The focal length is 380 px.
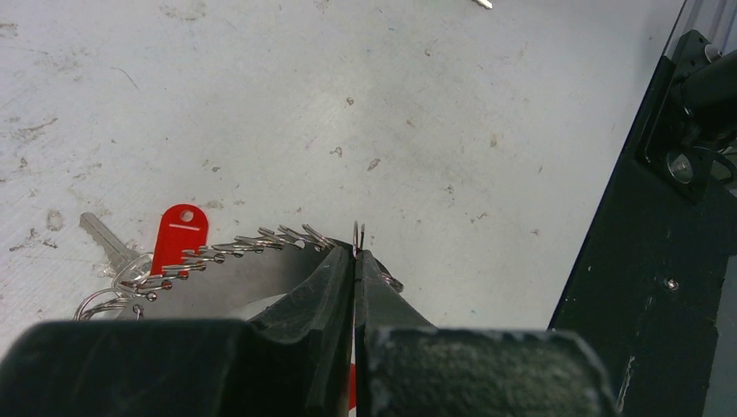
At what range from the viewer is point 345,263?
0.412ft

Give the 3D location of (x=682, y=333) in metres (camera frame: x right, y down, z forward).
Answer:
(0.238, 0.090, 0.279)

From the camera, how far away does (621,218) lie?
292 mm

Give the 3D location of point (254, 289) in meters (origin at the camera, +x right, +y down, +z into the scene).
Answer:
(-0.058, 0.039, 0.194)

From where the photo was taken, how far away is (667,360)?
0.27m

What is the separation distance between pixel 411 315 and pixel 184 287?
0.14 meters

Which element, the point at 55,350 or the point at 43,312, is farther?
the point at 43,312

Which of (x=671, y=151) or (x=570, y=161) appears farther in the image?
(x=671, y=151)

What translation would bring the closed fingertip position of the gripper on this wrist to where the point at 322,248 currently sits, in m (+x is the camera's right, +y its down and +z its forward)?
(-0.019, 0.003, 0.057)

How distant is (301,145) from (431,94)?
0.341 feet

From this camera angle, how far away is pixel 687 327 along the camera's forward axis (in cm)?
28.2

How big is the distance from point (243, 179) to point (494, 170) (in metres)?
0.17

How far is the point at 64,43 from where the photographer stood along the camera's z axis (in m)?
0.20

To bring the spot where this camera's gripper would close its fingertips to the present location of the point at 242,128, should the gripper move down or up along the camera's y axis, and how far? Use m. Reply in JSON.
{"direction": "up", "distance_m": 0.066}

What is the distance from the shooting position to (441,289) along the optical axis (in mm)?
229

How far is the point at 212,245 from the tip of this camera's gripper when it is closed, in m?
0.09

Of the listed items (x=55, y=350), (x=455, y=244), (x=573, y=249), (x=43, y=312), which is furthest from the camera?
(x=573, y=249)

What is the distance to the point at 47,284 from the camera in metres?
0.17

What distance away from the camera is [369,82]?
0.825 ft

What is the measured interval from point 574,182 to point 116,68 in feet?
1.02

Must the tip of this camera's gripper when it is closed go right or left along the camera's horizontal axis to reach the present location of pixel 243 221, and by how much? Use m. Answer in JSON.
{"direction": "left", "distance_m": 0.061}

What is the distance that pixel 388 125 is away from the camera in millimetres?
247

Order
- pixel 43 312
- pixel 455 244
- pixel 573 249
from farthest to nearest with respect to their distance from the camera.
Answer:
pixel 573 249, pixel 455 244, pixel 43 312

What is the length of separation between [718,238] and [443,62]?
0.929ft

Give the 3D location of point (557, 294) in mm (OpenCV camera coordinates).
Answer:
(131, 55, 256)

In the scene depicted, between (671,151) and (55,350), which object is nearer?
(55,350)

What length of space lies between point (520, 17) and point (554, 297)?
23.2 cm
